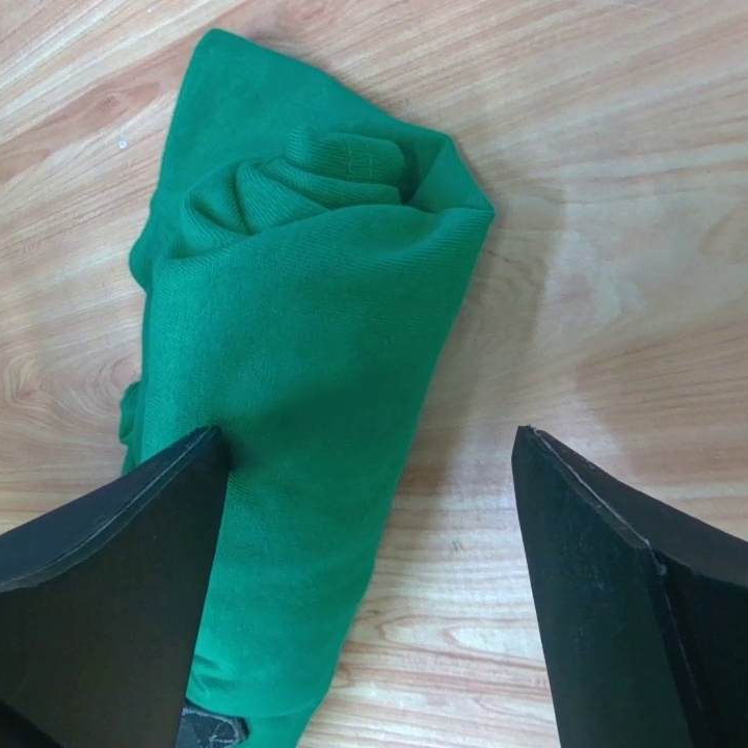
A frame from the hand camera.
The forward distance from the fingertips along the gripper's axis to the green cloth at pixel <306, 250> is 3.4 cm.
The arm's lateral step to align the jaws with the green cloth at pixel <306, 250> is 1.3 cm left.
